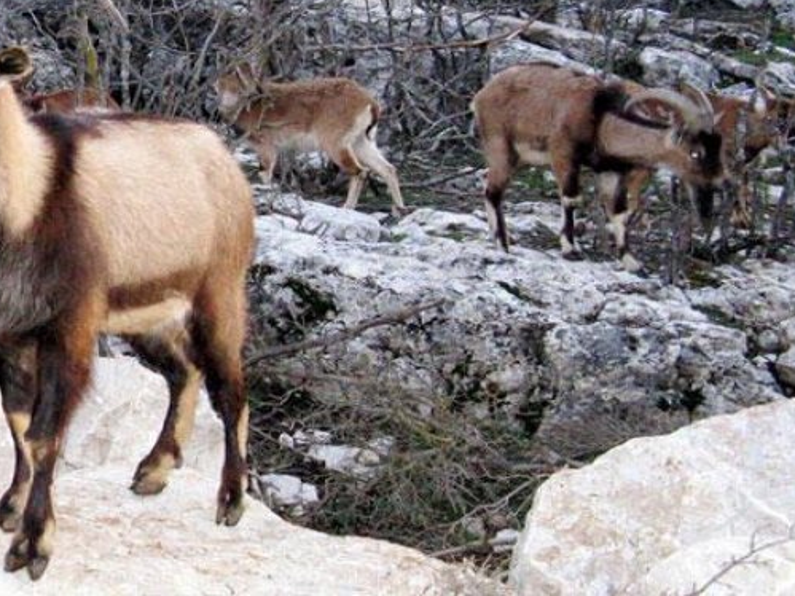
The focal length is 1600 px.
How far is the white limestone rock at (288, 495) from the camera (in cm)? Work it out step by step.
Endpoints: (257, 479), (319, 501)
True size ≈ 28.0 cm
Apparent size = √((319 − 257)² + (501 − 479)²) = 66 px
Depth = focal length × true size ÷ apparent size = 1600 × 28.0 ÷ 66 = 678.8 cm
